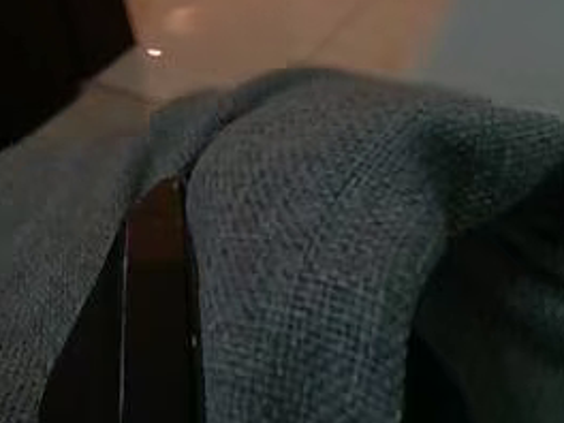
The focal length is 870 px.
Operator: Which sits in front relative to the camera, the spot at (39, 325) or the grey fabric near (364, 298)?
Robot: The grey fabric near (364, 298).
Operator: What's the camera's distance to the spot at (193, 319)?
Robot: Approximately 73 mm.
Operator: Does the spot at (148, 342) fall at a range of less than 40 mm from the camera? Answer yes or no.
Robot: No.
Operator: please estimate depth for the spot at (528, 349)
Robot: Approximately 107 mm.
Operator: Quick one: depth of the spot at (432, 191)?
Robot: Approximately 82 mm.
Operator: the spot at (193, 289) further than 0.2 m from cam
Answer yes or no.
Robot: No.
